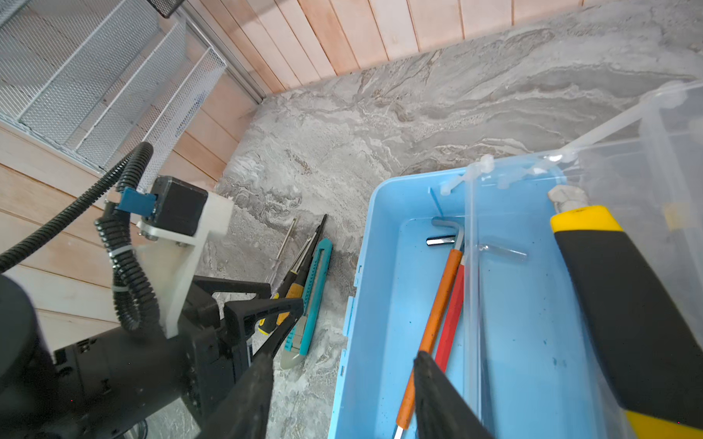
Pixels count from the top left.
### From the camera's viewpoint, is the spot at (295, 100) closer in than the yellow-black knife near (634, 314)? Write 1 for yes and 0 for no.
0

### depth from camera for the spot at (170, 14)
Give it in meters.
Around 0.452 m.

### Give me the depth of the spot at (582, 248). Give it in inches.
Around 6.2 in.

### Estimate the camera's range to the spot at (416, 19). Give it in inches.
Around 17.9 in.

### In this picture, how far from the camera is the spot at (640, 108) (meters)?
Around 0.144 m.

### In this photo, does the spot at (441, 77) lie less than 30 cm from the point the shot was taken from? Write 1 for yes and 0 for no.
0

